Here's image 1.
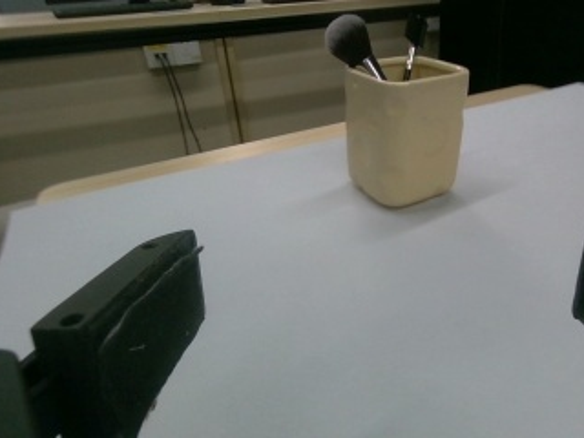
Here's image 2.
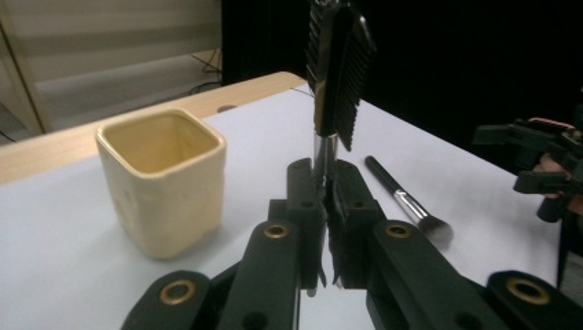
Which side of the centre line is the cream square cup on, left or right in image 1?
right
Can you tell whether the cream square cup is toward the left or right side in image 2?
left
